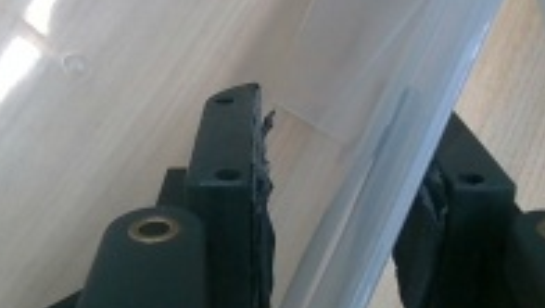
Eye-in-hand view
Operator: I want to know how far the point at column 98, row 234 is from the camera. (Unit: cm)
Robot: Around 16.0 centimetres
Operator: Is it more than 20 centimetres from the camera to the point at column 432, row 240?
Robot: Nope
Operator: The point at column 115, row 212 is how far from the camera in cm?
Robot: Around 16.2 centimetres
